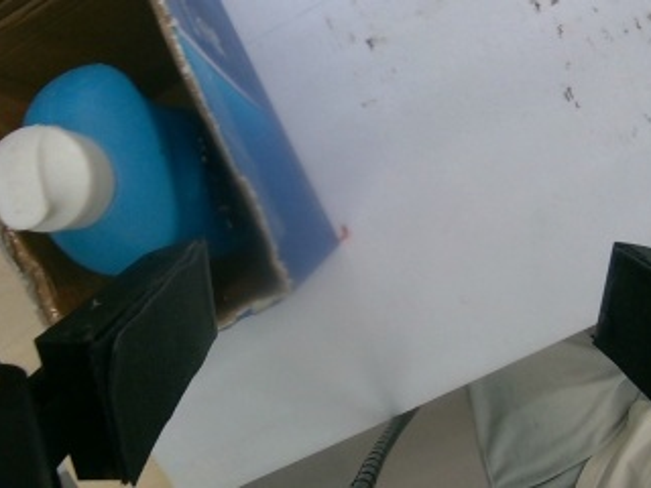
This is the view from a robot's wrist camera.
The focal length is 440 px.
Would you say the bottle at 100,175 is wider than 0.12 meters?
no
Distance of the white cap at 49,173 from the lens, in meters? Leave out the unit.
0.128
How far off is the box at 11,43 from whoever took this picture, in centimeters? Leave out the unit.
18.7
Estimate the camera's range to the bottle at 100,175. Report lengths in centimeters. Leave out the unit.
14.0
